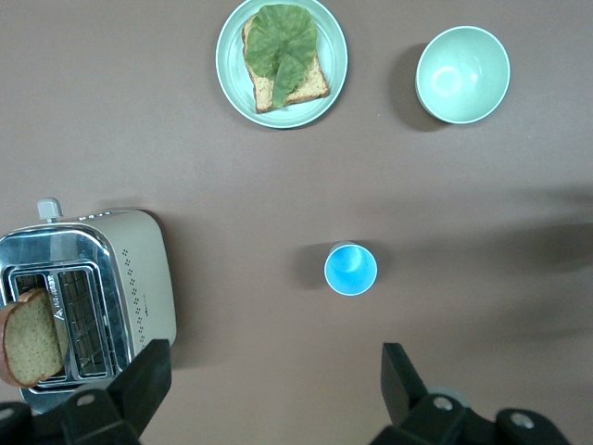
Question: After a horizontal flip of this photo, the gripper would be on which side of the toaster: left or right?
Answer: Left.

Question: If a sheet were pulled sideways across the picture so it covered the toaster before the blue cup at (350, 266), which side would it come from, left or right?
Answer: Left.

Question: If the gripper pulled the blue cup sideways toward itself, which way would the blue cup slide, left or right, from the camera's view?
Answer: Left.

